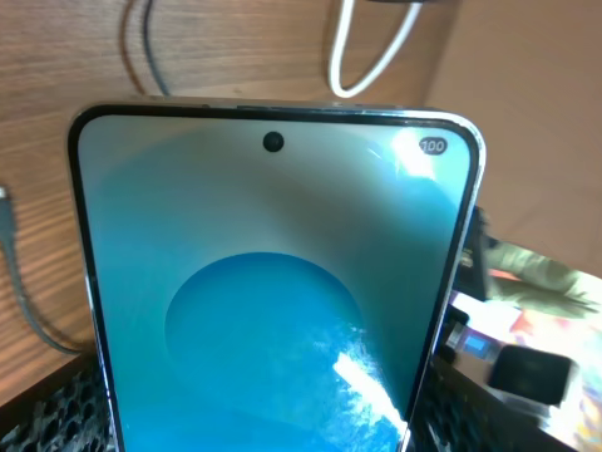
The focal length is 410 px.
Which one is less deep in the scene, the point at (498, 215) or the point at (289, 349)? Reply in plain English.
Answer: The point at (289, 349) is nearer the lens.
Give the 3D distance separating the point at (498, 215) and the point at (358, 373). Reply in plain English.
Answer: I'd say 0.757 m.
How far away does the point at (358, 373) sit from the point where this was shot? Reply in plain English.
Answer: 0.090 m.
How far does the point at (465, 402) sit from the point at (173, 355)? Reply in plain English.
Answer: They're about 0.057 m apart.
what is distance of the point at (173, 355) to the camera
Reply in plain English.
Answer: I'd estimate 0.085 m.
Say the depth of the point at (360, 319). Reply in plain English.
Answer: Its depth is about 0.085 m.
